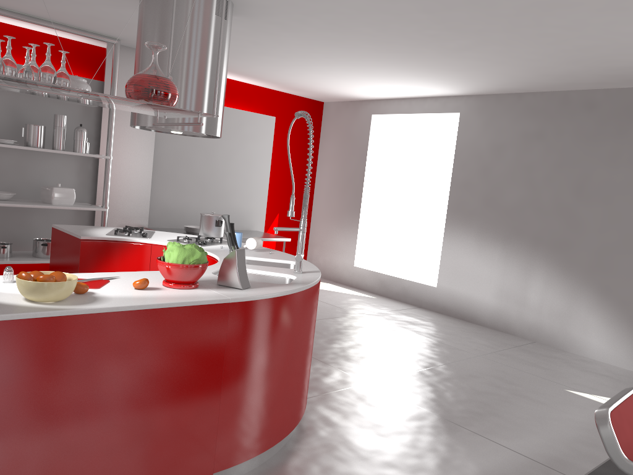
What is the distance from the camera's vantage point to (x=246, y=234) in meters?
6.64

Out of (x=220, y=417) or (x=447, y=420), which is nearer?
(x=220, y=417)

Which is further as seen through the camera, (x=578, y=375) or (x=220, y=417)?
(x=578, y=375)

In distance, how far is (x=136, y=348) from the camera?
2.07 metres

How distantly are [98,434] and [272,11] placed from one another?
313 centimetres

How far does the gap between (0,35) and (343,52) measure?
3.33 m

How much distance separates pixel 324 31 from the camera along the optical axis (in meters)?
4.38

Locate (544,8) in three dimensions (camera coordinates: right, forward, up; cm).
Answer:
(138, 333, 139)

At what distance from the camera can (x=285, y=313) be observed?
2616 mm

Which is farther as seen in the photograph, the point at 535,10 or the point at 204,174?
the point at 204,174

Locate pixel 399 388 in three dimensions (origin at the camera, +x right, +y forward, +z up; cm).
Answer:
(59, 395, -109)

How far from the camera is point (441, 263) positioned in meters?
6.63

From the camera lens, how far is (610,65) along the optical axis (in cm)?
443

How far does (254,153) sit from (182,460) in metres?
5.27

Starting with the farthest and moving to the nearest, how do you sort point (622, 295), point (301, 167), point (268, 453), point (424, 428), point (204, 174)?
point (301, 167) → point (204, 174) → point (622, 295) → point (424, 428) → point (268, 453)

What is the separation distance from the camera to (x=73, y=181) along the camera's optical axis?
5.68 m

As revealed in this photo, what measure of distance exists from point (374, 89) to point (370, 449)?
479 centimetres

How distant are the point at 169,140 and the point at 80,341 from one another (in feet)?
15.5

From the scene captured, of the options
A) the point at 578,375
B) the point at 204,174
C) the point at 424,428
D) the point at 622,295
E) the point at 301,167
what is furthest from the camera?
the point at 301,167

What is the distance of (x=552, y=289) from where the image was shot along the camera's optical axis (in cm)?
563

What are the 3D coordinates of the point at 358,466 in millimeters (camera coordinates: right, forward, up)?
(212, 2784, -1163)

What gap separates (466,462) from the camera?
2951mm

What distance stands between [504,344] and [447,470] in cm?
292
